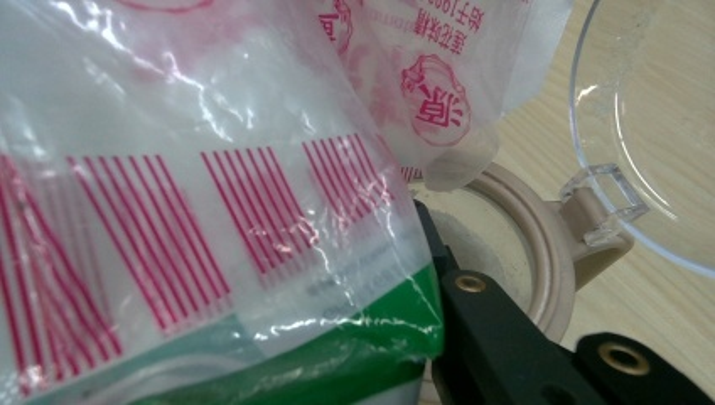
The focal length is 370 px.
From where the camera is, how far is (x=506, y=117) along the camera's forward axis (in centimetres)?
25.2

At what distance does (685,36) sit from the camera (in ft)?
0.920

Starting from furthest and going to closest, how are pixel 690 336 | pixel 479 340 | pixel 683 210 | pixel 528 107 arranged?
pixel 528 107
pixel 683 210
pixel 690 336
pixel 479 340

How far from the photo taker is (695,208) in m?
0.208

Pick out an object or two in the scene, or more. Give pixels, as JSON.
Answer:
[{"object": "bag", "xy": [209, 169]}]

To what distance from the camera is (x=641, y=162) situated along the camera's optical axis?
22.5 centimetres

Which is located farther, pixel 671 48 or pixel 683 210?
pixel 671 48

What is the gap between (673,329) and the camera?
176mm

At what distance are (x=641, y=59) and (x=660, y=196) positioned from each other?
123 mm

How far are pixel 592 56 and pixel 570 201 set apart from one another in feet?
0.130

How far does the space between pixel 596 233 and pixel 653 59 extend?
253 mm

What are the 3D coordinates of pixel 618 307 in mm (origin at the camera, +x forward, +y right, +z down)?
(183, 132, 53)

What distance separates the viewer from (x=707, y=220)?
20.3cm

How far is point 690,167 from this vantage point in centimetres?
22.1

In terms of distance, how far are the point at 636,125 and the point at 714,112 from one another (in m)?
0.053

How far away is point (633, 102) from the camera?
0.251 meters

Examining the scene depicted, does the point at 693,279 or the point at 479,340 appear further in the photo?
the point at 693,279

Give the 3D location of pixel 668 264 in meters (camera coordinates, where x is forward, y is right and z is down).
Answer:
(0.193, 0.166, 0.032)
